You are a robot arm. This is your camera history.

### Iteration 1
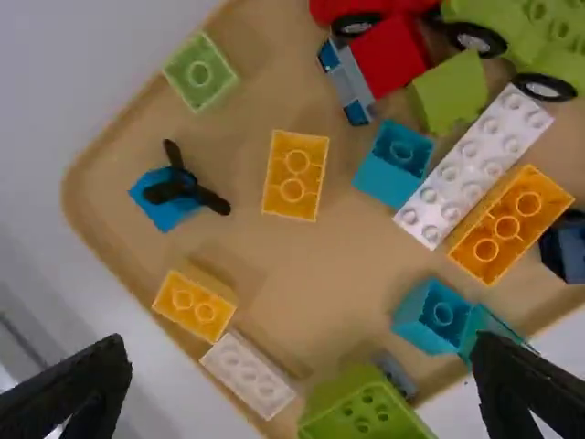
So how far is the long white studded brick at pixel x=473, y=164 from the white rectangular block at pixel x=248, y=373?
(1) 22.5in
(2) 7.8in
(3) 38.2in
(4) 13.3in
(2) 7.8in
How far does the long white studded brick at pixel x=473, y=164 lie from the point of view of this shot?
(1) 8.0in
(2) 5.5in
(1) 8.0in
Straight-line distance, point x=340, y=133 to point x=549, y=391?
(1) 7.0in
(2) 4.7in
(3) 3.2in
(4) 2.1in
(1) 7.0in

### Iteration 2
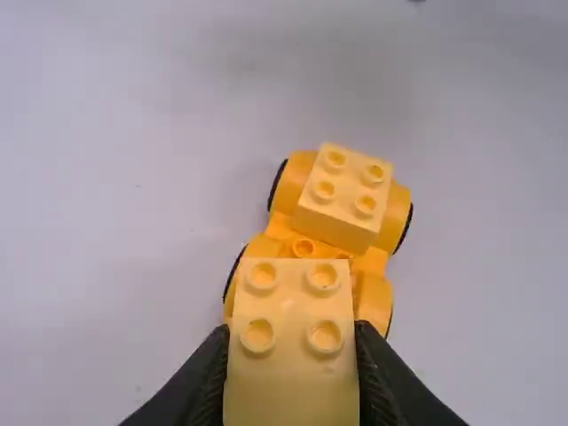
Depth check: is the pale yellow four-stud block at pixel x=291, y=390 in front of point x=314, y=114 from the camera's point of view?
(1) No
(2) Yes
(2) Yes
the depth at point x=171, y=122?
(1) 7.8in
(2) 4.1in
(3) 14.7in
(1) 7.8in
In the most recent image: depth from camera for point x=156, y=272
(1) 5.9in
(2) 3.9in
(1) 5.9in
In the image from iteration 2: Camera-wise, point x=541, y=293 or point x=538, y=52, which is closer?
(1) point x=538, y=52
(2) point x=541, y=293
(2) point x=541, y=293
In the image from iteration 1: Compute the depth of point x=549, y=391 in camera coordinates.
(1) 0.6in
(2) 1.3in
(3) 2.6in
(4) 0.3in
(3) 2.6in
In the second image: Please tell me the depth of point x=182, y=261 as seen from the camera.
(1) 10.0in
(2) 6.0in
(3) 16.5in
(2) 6.0in
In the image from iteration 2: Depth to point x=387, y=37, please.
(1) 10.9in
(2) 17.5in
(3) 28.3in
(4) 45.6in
(1) 10.9in
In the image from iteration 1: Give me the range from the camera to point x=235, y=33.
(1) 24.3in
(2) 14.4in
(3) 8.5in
(3) 8.5in
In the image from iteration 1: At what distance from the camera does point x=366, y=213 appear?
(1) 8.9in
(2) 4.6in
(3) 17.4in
(1) 8.9in
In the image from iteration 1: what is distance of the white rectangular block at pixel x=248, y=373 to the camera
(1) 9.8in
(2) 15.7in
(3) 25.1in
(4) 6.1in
(1) 9.8in
